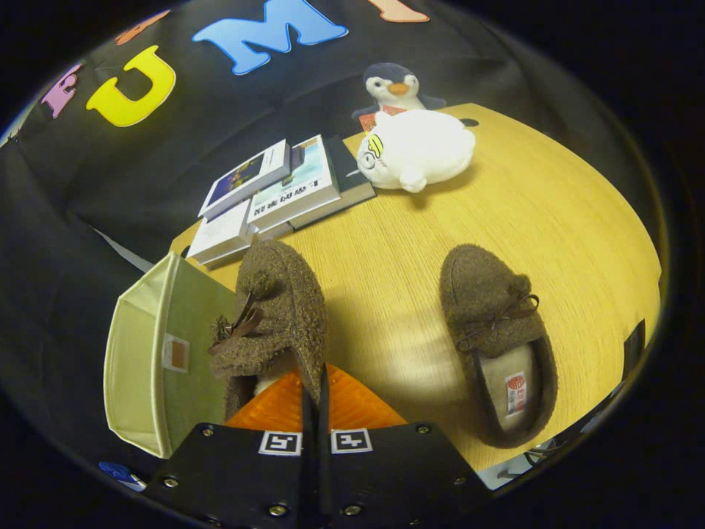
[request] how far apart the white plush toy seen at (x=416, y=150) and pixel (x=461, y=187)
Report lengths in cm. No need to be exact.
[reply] 10 cm
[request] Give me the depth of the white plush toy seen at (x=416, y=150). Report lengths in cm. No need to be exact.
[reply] 30 cm
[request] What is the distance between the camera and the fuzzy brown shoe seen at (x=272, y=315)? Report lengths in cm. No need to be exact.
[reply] 14 cm
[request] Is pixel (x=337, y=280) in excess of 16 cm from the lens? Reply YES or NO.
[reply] YES
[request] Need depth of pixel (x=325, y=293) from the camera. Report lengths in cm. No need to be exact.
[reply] 33 cm
